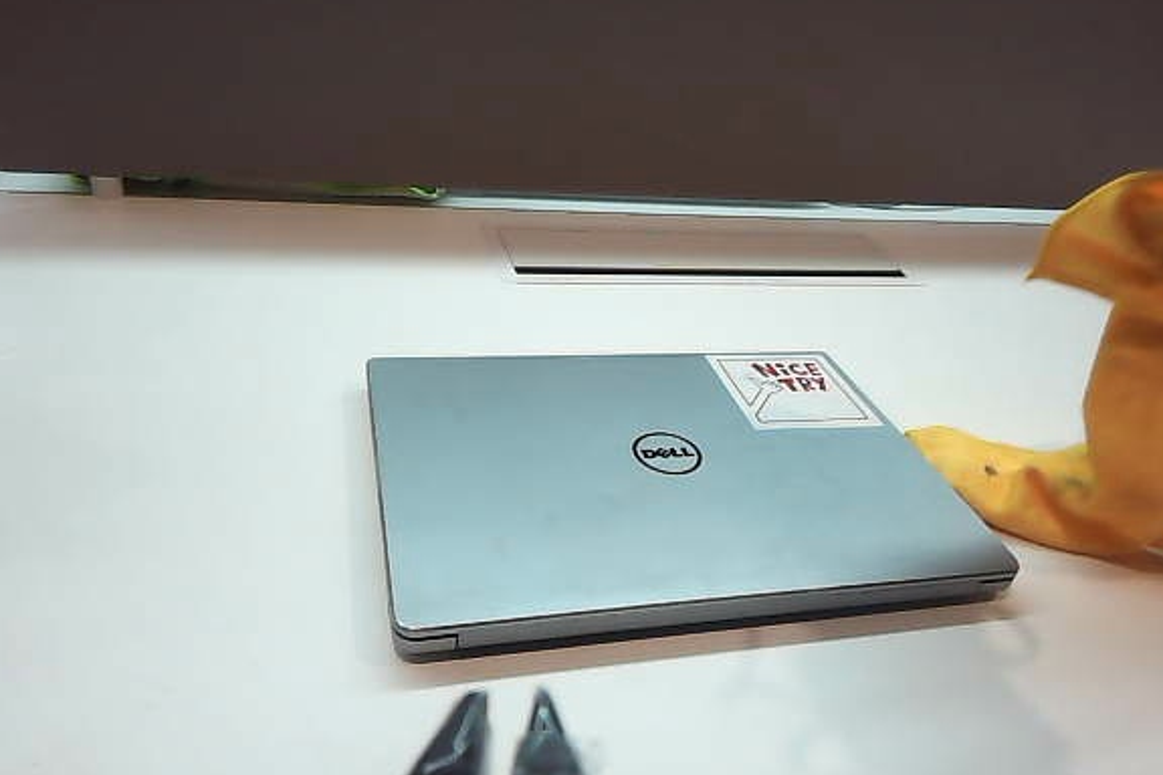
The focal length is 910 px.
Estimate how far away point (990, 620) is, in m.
0.474
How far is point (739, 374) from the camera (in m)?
0.615
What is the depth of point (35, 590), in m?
0.407
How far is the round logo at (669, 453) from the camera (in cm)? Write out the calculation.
Physical span ≈ 4.1 cm
Opposite edges: (632, 453), (701, 453)
Span in the image = 701 − 632 = 69 px
Depth = focal length × physical span / span in the image = 910 × 4.1 / 69 = 54.1 cm
